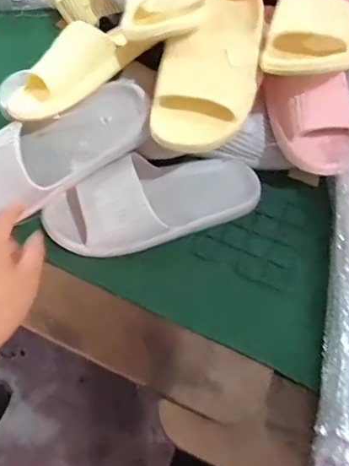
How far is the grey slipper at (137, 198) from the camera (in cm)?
56.0
